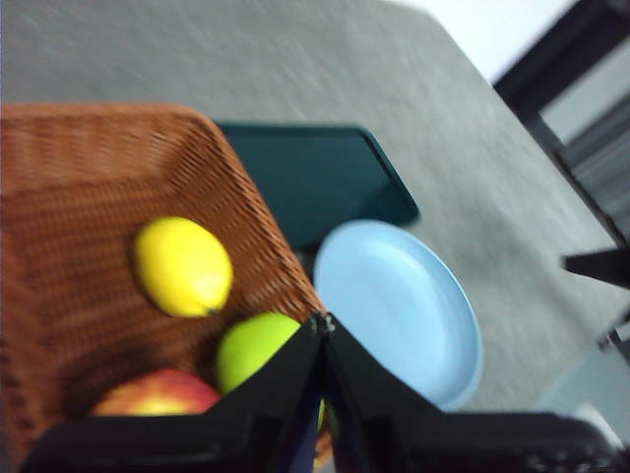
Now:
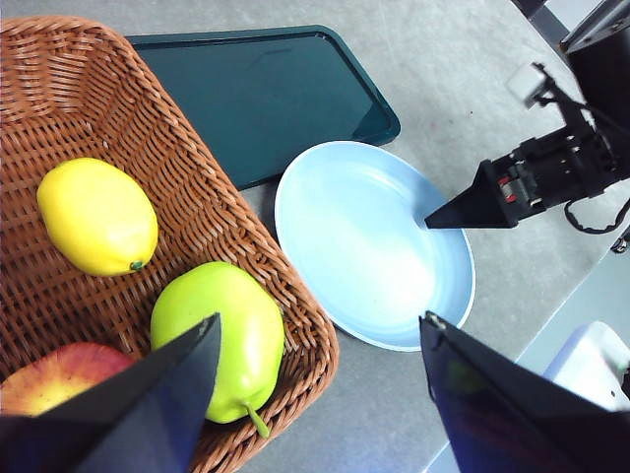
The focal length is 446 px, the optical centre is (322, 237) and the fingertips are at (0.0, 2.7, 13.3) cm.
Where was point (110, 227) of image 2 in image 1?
[197, 277]
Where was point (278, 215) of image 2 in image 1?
[317, 279]
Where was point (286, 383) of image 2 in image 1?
[325, 428]
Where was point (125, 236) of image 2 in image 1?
[207, 285]
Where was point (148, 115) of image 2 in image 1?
[228, 189]
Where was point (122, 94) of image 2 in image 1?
[209, 170]
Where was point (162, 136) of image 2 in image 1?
[238, 206]
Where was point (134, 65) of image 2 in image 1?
[224, 149]
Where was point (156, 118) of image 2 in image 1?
[234, 192]
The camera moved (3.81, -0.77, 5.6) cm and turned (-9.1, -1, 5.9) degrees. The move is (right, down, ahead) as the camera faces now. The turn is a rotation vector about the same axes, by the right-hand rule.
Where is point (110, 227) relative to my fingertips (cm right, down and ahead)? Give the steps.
In image 1: (197, 277)
Lens distortion: small
Corrected for the turn = (197, 277) rotated by (9.1, 1, -5.9) degrees = (207, 218)
Parallax in x = 207 − 110 = 97 px
Pixels from centre = 207 − 322 = -115 px
Depth = (focal length × move right − pixels from centre × move ahead) / parallax = (446 × 3.81 − (-115) × 5.6) / 97 = (1699.26 − (-644)) / 97 = 2343.26 / 97 = 24.2 cm
Right of the camera = (x − centre x) × depth / focal length = (110 − 322) × 24.2 / 446 = -11.5 cm
Down from the camera = (y − centre y) × depth / focal length = (227 − 237) × 24.2 / 446 = -0.5 cm
Offset = (right, down, depth) − fingertips = (-11.5, -0.5, 24.2) − (0.0, 2.7, 13.3) = (-11.5, -3.2, 10.9) cm
Between the fingers? no
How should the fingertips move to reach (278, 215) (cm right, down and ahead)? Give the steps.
In image 1: (317, 279)
Lens distortion: small
Corrected for the turn = (317, 279) rotated by (9.1, 1, -5.9) degrees = (325, 208)
Parallax in x = 325 − 278 = 47 px
Pixels from centre = 325 − 322 = 3 px
Depth = (focal length × move right − pixels from centre × move ahead) / parallax = (446 × 3.81 − 3 × 5.6) / 47 = (1699.26 − 16.8) / 47 = 1682.46 / 47 = 35.8 cm
Right of the camera = (x − centre x) × depth / focal length = (278 − 322) × 35.8 / 446 = -3.5 cm
Down from the camera = (y − centre y) × depth / focal length = (215 − 237) × 35.8 / 446 = -1.8 cm
Offset = (right, down, depth) − fingertips = (-3.5, -1.8, 35.8) − (0.0, 2.7, 13.3) = (-3.5, -4.5, 22.5) cm
Between the fingers? no
